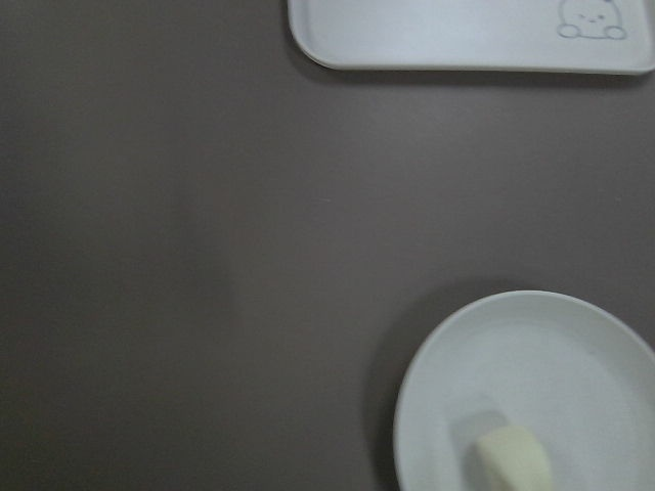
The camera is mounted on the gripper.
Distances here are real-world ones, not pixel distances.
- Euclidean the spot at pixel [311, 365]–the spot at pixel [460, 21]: 288mm.
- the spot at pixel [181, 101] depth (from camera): 348mm.
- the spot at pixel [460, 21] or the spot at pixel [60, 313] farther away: The spot at pixel [460, 21].
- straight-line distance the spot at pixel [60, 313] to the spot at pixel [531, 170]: 349mm.
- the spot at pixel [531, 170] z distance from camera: 359mm.
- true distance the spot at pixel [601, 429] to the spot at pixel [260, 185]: 287mm.
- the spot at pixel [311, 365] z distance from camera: 319mm.
